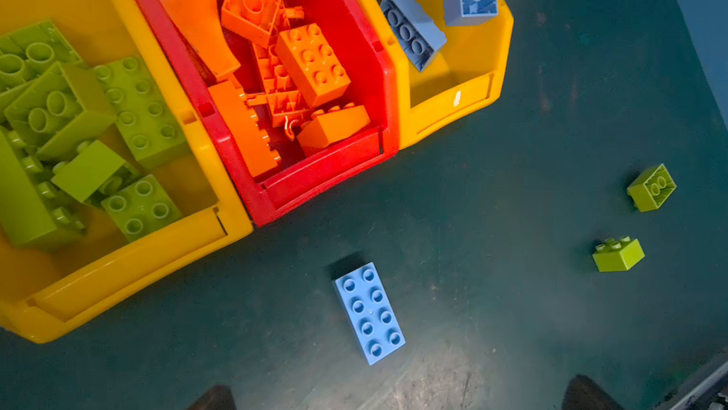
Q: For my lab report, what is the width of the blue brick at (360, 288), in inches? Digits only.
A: 1.2
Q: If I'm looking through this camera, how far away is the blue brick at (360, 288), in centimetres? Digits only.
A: 24.0
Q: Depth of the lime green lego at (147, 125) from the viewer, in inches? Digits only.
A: 8.2
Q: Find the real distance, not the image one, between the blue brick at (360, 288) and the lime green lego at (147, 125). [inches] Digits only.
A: 6.8
